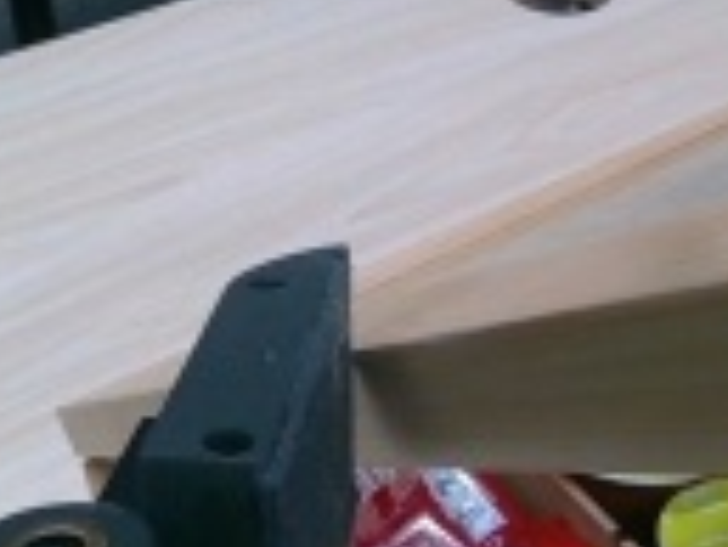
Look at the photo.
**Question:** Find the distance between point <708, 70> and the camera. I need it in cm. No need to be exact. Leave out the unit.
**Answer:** 50

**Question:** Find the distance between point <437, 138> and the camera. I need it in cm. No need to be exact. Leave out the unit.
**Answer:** 47

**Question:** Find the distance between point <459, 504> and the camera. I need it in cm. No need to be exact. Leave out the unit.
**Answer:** 24

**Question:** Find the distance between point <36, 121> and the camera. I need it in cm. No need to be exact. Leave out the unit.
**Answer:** 48

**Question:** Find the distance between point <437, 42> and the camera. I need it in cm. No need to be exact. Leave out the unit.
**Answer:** 52

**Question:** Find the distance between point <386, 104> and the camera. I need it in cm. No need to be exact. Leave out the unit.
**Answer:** 49

